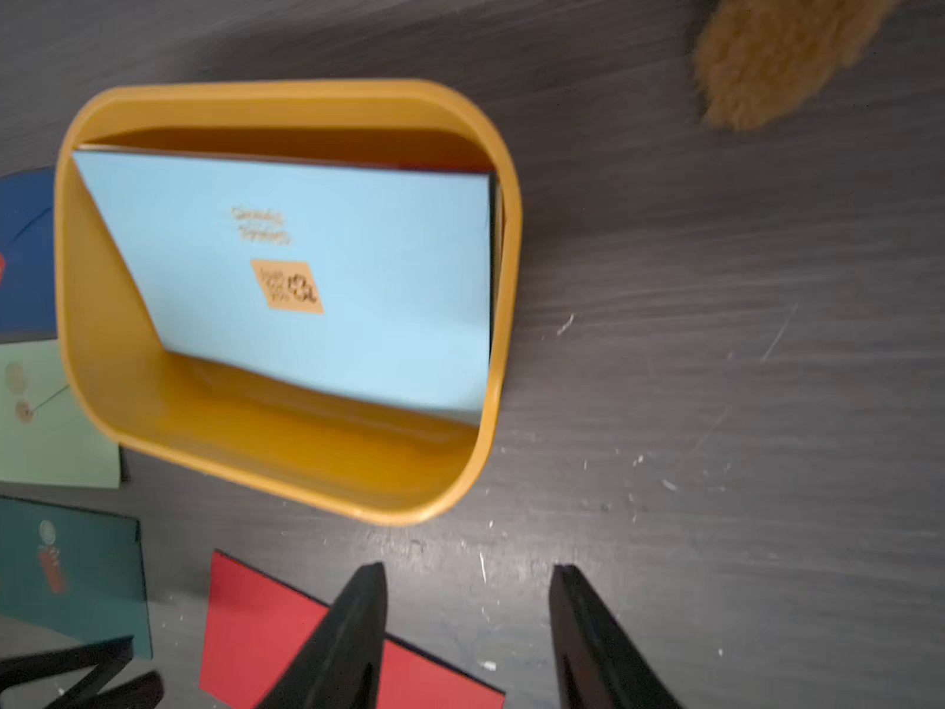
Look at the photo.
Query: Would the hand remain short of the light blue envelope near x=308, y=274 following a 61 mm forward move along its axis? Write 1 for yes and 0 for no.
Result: 1
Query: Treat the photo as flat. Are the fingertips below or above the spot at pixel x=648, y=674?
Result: above
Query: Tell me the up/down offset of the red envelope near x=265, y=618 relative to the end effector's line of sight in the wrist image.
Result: 197 mm down
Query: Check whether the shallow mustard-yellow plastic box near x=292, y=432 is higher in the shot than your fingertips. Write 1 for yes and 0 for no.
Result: 1
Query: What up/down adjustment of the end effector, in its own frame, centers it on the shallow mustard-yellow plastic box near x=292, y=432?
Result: 49 mm down
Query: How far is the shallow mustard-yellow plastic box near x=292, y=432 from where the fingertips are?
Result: 168 mm
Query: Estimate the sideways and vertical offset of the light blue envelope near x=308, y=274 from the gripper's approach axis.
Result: 84 mm to the left, then 35 mm up
